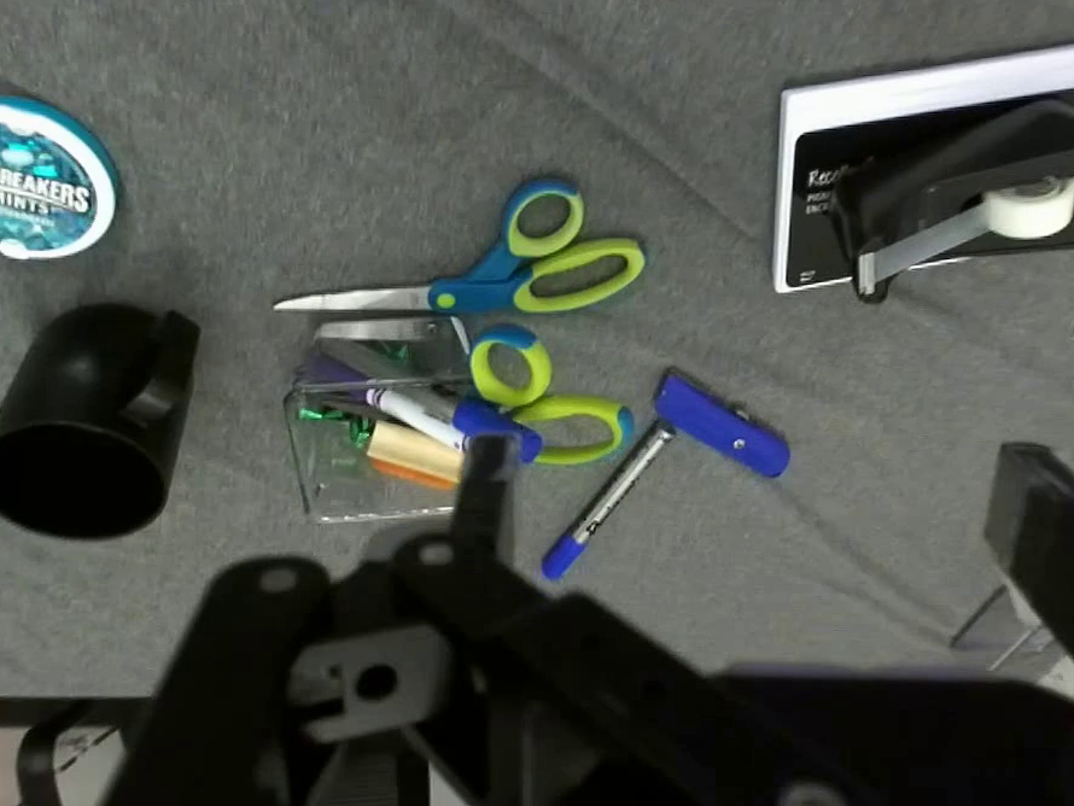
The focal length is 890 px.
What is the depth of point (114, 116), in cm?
42.1
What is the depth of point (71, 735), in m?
1.002
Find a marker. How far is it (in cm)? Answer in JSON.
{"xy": [618, 494], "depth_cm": 62.8}
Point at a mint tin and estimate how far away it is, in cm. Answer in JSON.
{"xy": [18, 180], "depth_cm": 41.6}
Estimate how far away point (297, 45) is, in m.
0.413
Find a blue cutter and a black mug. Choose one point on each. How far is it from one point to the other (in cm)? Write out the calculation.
Blue cutter: at (724, 426), depth ≈ 59.7 cm
Black mug: at (83, 364), depth ≈ 43.4 cm
Difference in the image plane ≈ 33.9 cm
Depth difference = 59.7 - 43.4 = 16.3 cm
Total distance = √(difference in the image plane² + depth difference²) = √(33.9² + 16.3²) = 37.6 cm
